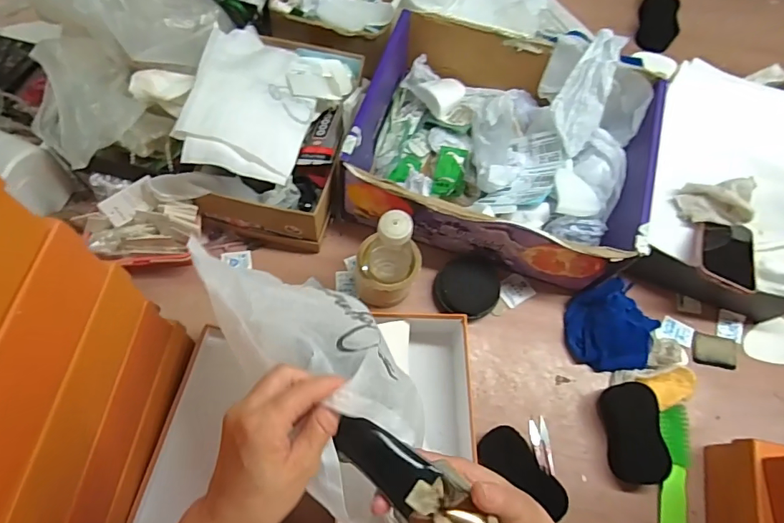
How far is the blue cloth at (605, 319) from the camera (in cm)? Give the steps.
Endpoints: (562, 324), (660, 324)
True size ≈ 14.1 cm
Size in pixels = 660 − 562 = 98 px
Focal length ≈ 480 px
Distance from the camera = focal length × true size / size in pixels = 480 × 14.1 / 98 = 69.1 cm
